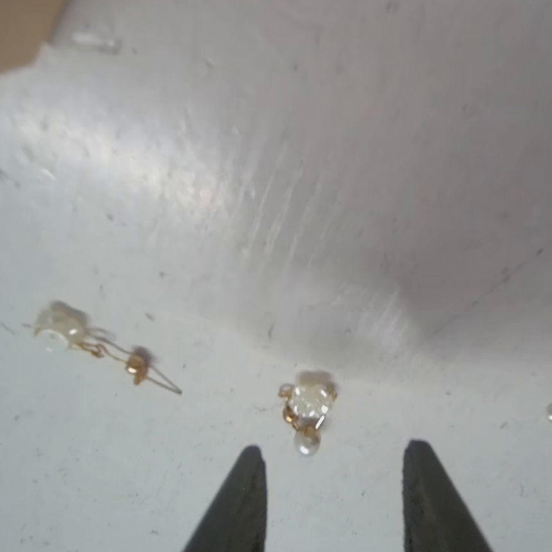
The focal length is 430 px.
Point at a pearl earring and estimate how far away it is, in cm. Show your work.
Location: (61, 320)
Edges: (39, 314), (167, 376)
Apparent span = √((167 − 39)² + (376 − 314)²) = 142 px
True span ≈ 3.6 cm
Depth = focal length × true span ÷ apparent span = 430 × 3.6 ÷ 142 = 10.9 cm
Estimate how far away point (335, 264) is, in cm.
10.2
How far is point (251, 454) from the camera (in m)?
0.085
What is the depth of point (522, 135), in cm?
8.8
